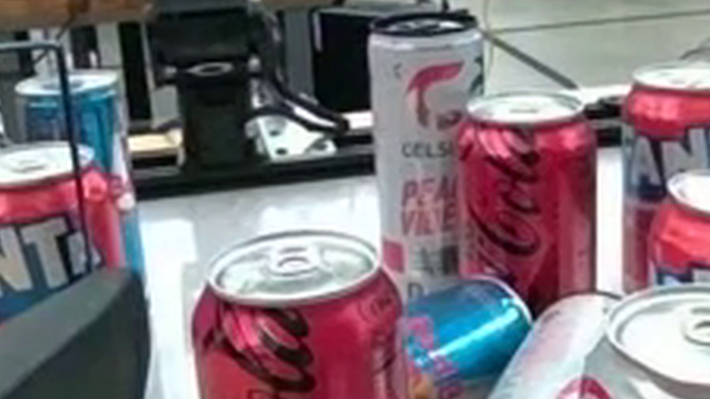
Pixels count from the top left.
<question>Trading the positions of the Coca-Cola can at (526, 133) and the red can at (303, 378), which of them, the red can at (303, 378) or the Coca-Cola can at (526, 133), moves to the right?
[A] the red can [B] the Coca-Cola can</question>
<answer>[A]</answer>
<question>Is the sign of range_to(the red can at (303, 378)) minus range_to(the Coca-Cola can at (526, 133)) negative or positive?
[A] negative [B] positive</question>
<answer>[A]</answer>
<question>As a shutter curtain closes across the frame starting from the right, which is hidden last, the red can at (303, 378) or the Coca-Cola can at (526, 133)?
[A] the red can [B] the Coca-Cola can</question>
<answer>[A]</answer>
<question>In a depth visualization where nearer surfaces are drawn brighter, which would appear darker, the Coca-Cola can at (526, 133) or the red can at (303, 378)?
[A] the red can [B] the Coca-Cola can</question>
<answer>[B]</answer>
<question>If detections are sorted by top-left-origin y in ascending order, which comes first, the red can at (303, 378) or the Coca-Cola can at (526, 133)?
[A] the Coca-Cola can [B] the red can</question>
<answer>[A]</answer>
